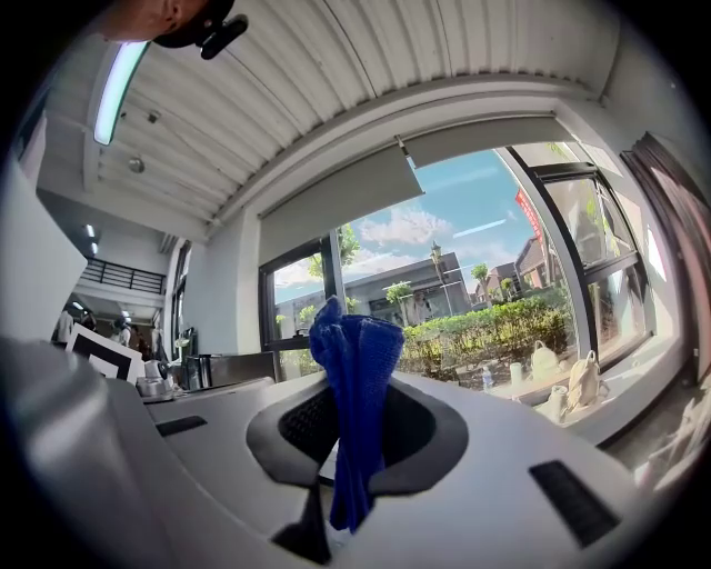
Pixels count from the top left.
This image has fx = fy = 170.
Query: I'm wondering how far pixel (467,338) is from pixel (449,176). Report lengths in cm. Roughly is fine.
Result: Estimated: 136 centimeters.
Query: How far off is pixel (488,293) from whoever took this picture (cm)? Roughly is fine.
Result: I'd estimate 101 centimeters.
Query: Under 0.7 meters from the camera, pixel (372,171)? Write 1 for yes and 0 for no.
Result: 0
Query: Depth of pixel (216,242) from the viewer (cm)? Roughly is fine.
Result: Estimated at 188 centimeters.
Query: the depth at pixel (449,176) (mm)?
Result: The camera is 1231 millimeters from pixel (449,176).
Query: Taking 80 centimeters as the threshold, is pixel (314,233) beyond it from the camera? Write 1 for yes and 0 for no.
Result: 1
